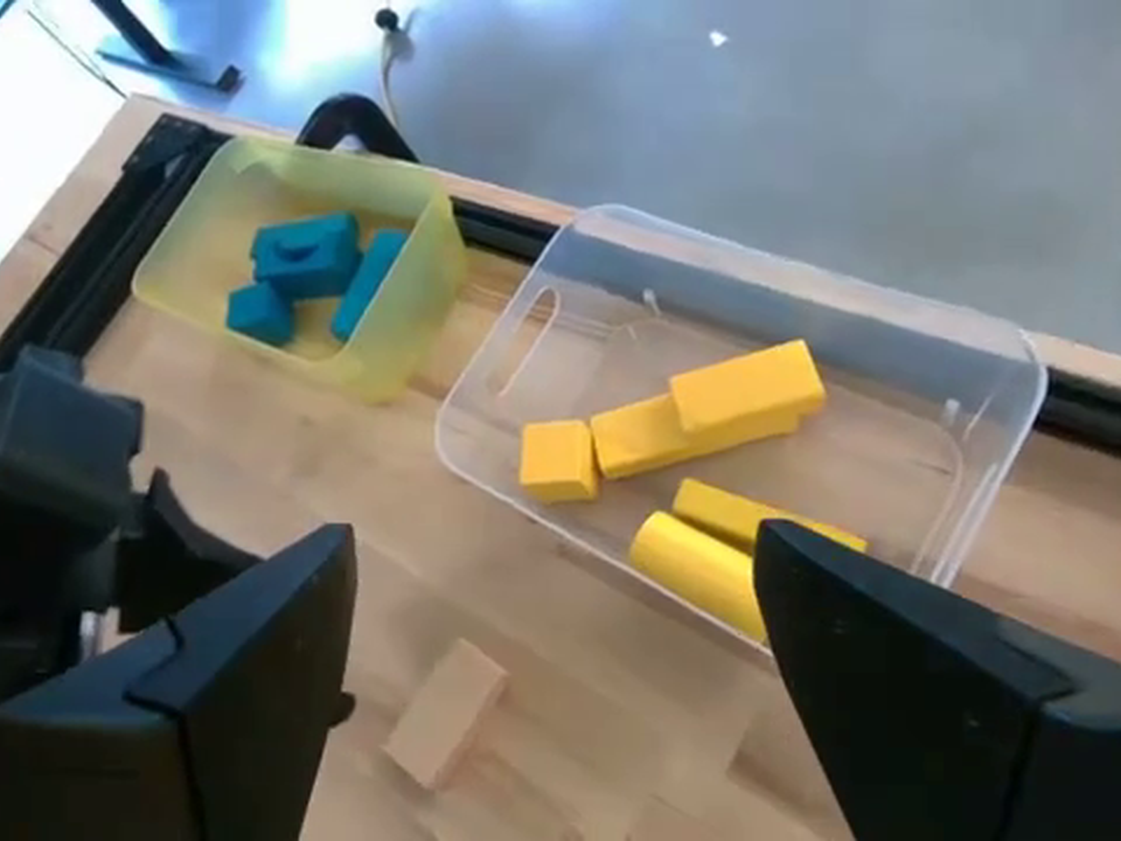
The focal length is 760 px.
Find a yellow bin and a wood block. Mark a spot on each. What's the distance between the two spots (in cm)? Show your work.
Yellow bin: pixel (272, 183), depth ≈ 54.4 cm
Wood block: pixel (437, 725), depth ≈ 34.3 cm
Difference across the image ≈ 33.6 cm
Depth difference = 54.4 - 34.3 = 20.1 cm
Straight-line distance = sqrt(difference across the image^2 + depth difference^2) = sqrt(33.6^2 + 20.1^2) = 39.2 cm
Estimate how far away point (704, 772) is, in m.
0.31
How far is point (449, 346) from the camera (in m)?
0.45
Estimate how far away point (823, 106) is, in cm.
143.8
